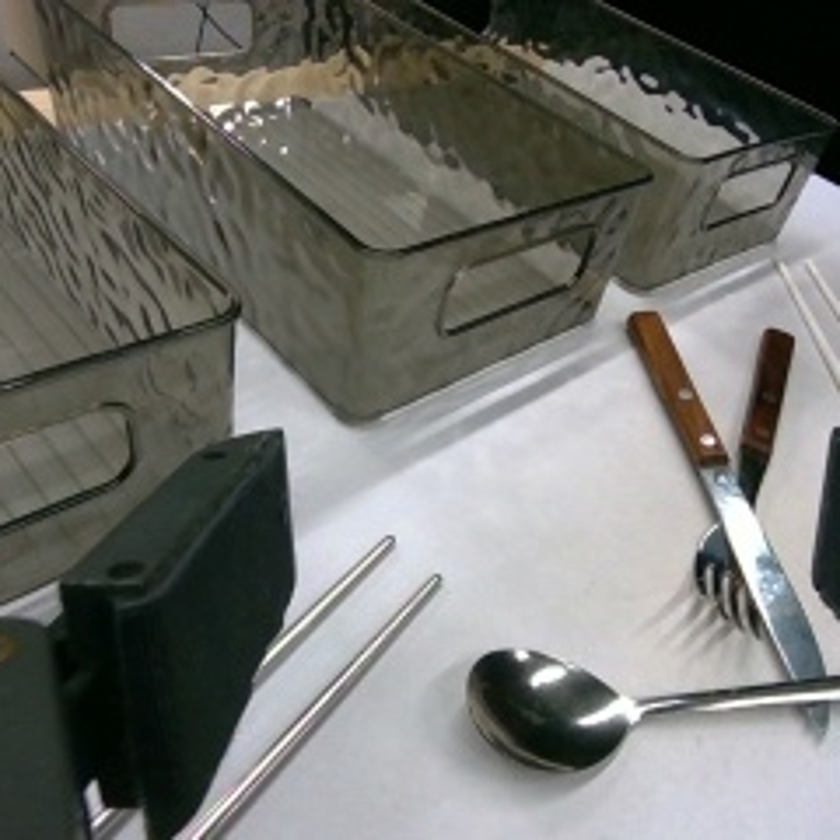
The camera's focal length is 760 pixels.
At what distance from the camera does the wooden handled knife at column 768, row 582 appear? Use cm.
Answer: 26.5 centimetres
